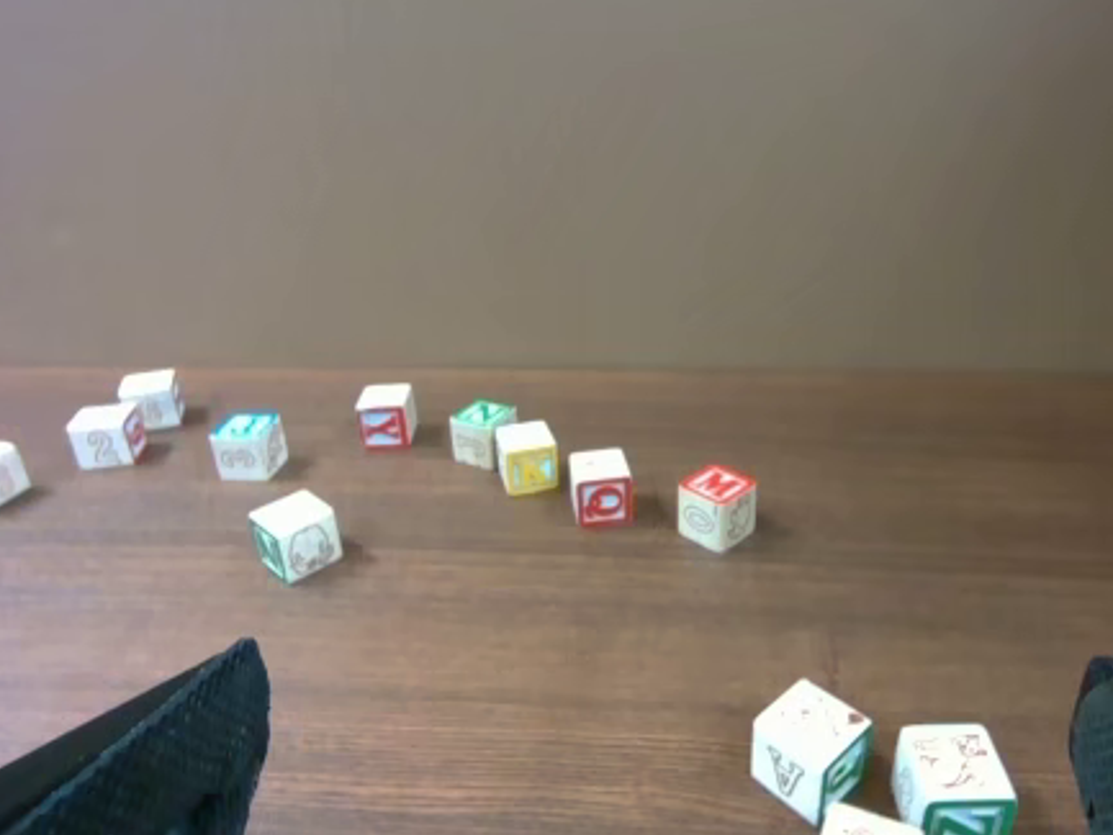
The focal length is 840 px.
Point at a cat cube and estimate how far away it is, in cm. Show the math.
Pixel: (813, 730)
Edge pixels: (761, 712), (858, 784)
Apparent span = sqrt((858 - 761)**2 + (784 - 712)**2) = 121 px
True span ~ 4.2 cm
Depth = focal length * true span / apparent span = 840 * 4.2 / 121 = 29.2 cm
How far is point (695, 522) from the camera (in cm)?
43.8
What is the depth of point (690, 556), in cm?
42.9
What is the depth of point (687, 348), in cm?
63.7
